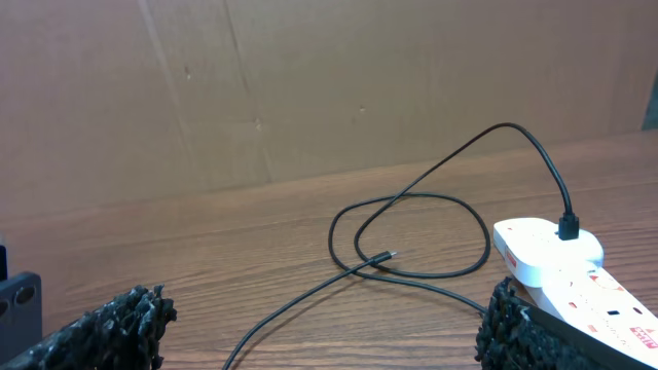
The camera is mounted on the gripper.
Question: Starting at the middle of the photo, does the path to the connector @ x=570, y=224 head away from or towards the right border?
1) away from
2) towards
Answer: 2) towards

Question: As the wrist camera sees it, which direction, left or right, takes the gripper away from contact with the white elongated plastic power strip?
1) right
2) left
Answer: 2) left

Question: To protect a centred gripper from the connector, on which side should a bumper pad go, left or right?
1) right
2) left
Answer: 1) right

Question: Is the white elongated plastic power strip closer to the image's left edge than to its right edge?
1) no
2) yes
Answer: 1) no

